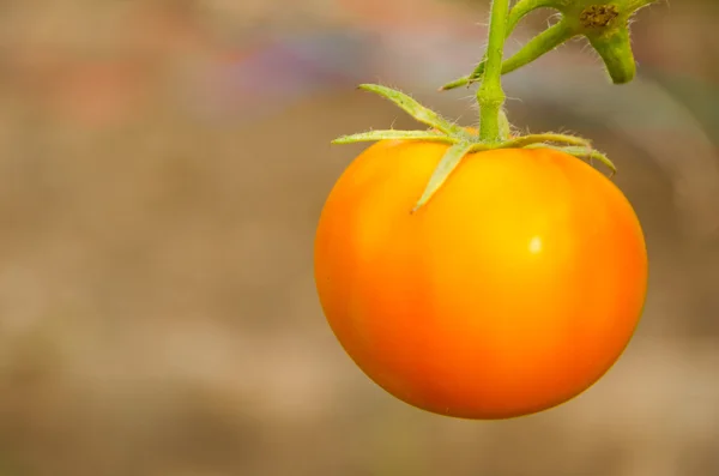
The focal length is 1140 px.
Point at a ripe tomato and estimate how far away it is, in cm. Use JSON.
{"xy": [481, 276], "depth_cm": 19.9}
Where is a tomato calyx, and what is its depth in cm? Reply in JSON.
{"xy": [464, 139], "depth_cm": 21.5}
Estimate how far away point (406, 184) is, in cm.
20.5
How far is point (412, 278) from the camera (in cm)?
20.0
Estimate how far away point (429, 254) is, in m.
0.198
